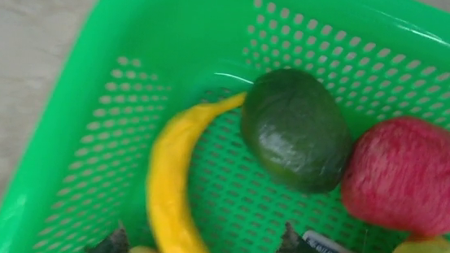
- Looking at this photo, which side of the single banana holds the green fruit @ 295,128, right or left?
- right
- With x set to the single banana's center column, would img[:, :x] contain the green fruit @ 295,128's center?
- no
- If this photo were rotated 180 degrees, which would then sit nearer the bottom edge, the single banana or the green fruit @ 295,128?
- the green fruit
